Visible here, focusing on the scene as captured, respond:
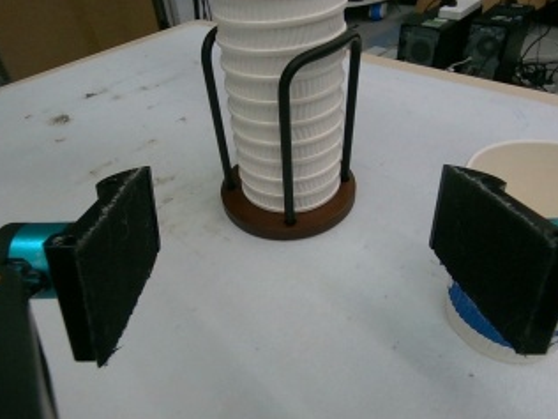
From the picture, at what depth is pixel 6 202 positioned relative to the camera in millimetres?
333

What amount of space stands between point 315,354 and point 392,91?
1.105 feet

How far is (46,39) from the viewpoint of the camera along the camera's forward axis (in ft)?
5.584

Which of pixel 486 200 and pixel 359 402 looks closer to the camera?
pixel 486 200

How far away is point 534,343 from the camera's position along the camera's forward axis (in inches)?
3.06

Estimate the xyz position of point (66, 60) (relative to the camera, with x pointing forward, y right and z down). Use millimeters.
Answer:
(1794, -1022, -713)

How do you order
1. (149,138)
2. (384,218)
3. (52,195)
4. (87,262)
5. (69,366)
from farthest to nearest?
1. (149,138)
2. (52,195)
3. (384,218)
4. (69,366)
5. (87,262)

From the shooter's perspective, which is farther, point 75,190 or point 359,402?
point 75,190

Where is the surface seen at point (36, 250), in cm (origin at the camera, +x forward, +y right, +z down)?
(7.5, -4.9, 0.8)

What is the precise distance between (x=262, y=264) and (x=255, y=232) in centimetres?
2.8

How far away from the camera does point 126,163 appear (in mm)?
368

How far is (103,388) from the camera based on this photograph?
0.201 meters

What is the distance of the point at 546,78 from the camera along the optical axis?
5.924 feet

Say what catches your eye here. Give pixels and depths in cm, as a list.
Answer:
- cup (542, 175): 19.3 cm

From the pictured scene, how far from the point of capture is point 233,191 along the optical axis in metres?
0.303

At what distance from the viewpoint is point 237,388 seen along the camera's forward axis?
198 millimetres

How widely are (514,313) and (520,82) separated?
6.917 feet
